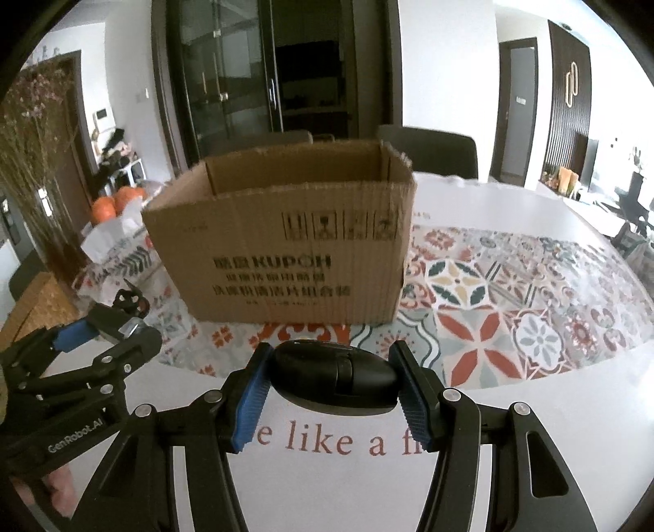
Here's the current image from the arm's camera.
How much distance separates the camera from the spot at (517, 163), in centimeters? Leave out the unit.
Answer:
237.6
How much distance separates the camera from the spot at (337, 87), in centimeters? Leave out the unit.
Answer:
125.8
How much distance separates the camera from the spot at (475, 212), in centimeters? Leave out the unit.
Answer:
44.4
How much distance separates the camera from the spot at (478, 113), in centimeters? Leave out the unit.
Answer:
105.1
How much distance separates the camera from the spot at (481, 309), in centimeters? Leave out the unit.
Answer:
26.1
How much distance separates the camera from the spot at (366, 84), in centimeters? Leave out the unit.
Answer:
121.0
